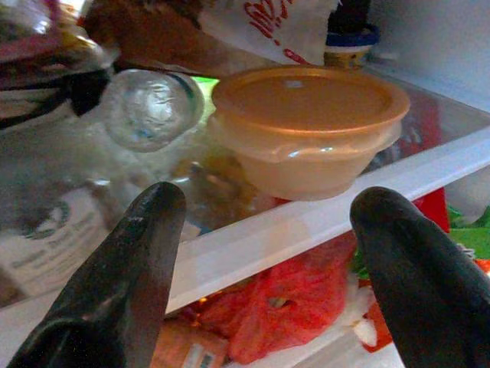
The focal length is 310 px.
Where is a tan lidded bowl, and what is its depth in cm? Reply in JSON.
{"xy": [306, 126], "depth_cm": 15.7}
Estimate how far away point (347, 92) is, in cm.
20.0
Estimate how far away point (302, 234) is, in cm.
17.2
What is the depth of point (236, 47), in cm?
27.9
